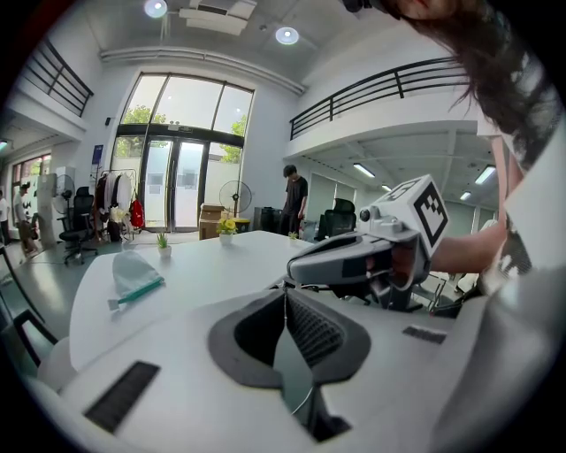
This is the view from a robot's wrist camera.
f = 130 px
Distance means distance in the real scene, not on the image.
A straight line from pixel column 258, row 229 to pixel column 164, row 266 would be 2.82 m long.
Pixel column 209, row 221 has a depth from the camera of 2.60 m.
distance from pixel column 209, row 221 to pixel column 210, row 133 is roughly 2.33 m
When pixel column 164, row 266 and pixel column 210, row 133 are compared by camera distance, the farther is pixel column 210, row 133.
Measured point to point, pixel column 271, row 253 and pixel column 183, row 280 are 0.44 m apart.
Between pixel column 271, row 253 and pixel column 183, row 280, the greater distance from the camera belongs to pixel column 271, row 253.
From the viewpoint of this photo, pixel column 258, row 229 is 3.22 m away.
